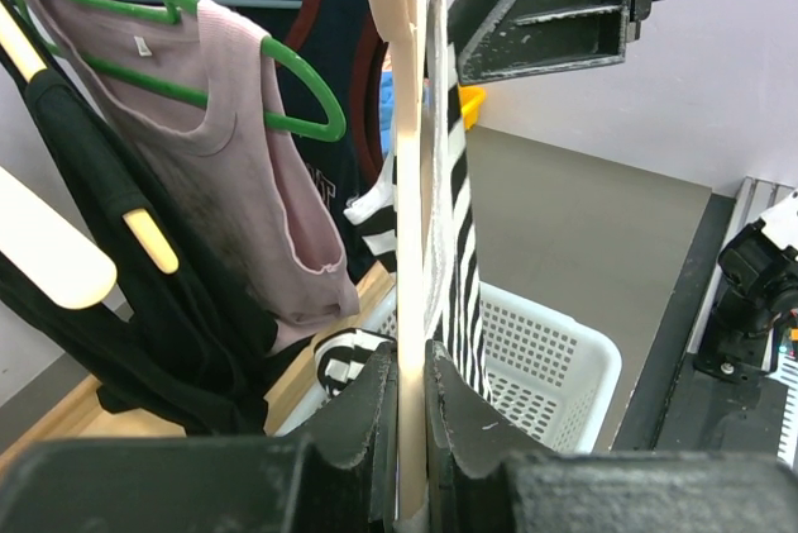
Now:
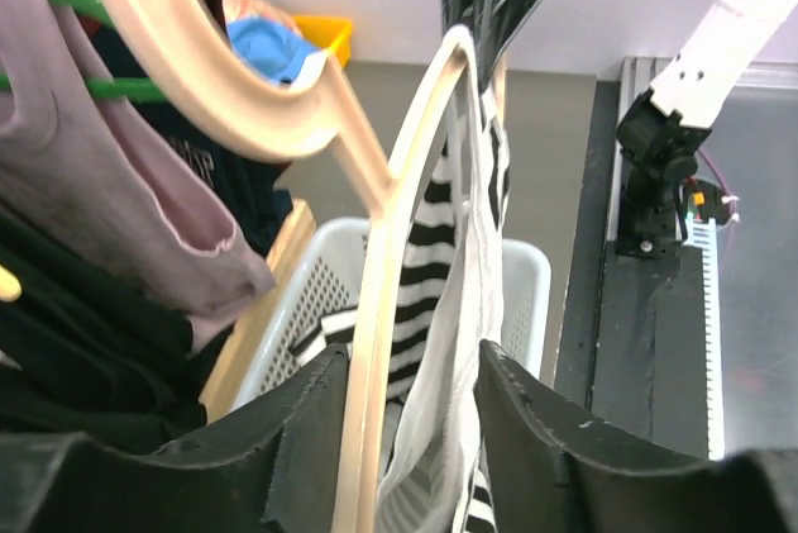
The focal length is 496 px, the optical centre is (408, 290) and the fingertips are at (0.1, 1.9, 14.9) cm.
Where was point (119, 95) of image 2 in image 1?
[285, 129]
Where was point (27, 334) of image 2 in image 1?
[159, 302]
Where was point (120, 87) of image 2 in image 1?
[289, 122]
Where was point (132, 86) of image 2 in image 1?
[298, 124]
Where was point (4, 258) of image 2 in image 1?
[165, 237]
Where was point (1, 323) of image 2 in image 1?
[147, 288]
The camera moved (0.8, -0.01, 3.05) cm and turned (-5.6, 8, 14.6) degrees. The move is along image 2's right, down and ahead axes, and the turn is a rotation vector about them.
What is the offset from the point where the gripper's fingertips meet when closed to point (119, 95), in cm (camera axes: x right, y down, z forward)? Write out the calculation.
Match in image 1: (285, 129)
Lens distortion: small, but the shift is too small to rely on once the turn is undone
Depth ~ 29.3 cm
Right of the camera ~ -17.3 cm
Down from the camera ~ -11.7 cm
From the fingertips = (right, down, depth) - fingertips = (-17.3, -11.7, 29.3) - (0.1, 1.9, 14.9) = (-17.4, -13.6, 14.4) cm
Between the fingers? no
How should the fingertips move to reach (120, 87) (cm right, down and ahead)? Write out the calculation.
Match in image 1: (289, 122)
Lens distortion: small, but the shift is too small to rely on once the turn is undone
Depth ~ 29.1 cm
Right of the camera ~ -17.1 cm
Down from the camera ~ -12.1 cm
From the fingertips = (right, down, depth) - fingertips = (-17.1, -12.1, 29.1) - (0.1, 1.9, 14.9) = (-17.2, -14.0, 14.2) cm
Between the fingers? no
